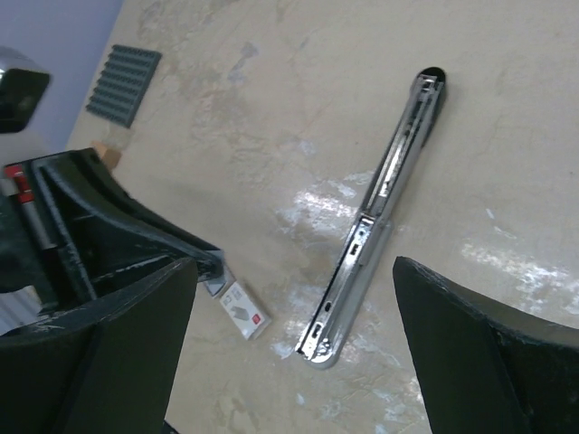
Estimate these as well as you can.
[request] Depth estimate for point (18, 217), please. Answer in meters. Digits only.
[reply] 0.193
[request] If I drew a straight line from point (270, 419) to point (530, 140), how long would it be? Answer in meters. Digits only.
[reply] 0.340
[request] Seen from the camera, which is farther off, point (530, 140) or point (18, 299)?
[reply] point (18, 299)
